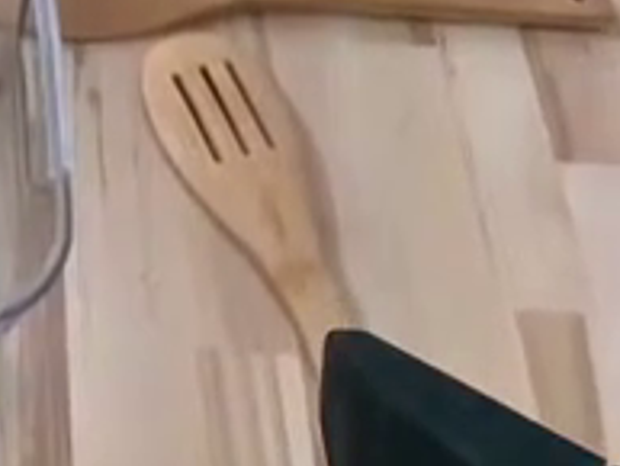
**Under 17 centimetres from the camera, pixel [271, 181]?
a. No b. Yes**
a

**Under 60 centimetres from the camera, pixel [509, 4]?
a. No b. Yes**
b

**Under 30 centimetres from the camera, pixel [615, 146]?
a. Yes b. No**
b

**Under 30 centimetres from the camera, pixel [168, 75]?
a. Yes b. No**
b

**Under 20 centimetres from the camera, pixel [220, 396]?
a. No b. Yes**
a

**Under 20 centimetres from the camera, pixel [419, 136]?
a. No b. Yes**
a

